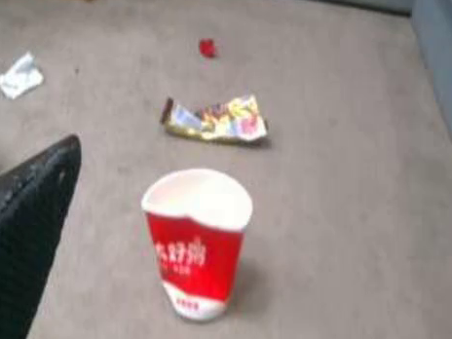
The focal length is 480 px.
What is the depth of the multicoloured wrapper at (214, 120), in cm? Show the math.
Physical size ≈ 19.2 cm
Edges: (161, 120), (264, 120)
Size in pixels = 264 - 161 = 103 px
Distance = focal length · physical size / size in pixels = 480 · 19.2 / 103 = 89.5 cm
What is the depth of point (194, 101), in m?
0.954
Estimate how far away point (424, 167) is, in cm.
85.3
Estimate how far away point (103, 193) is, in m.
0.706
